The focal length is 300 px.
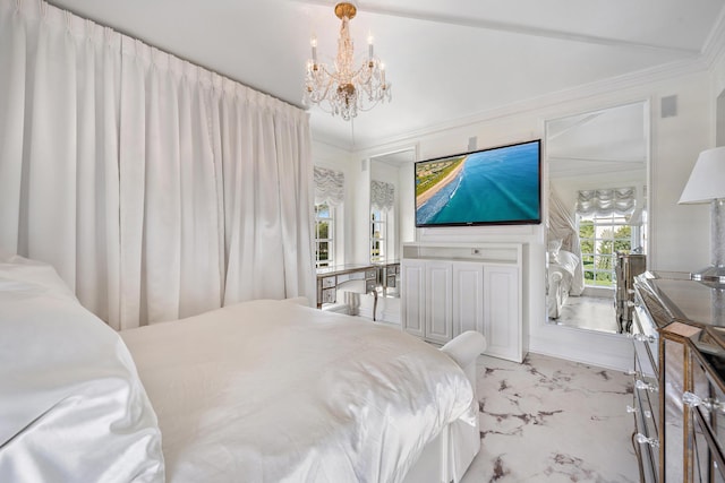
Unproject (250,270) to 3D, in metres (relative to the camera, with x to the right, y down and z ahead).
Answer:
(-1.00, 0.26, 2.65)

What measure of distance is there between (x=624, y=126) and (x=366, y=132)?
8.74 feet

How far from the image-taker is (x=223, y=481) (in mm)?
570

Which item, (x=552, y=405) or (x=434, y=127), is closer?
(x=552, y=405)

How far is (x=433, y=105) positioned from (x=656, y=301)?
2.68 metres

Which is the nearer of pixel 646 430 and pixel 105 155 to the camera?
pixel 646 430

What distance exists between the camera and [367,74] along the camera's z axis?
1813 mm

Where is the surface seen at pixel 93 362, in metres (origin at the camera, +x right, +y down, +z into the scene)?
(-0.47, 0.21, 0.52)

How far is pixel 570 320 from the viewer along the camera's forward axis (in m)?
2.81

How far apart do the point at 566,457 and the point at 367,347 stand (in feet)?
4.44

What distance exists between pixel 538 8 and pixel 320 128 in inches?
102

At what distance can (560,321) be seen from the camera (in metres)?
2.85

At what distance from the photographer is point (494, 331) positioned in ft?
9.36

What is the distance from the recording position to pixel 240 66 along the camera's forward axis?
8.02 ft

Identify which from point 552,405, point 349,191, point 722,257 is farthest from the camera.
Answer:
point 349,191

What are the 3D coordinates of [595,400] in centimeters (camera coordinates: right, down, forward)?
(164, 113, 209)

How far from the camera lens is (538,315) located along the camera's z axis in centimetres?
296

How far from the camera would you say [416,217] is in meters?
3.78

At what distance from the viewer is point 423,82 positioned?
2.64 metres

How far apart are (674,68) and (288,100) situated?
3.32 m

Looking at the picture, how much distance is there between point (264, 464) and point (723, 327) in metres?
1.05

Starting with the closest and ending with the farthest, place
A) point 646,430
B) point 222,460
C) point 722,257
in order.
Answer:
point 222,460 < point 646,430 < point 722,257

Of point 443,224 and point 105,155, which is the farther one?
point 443,224
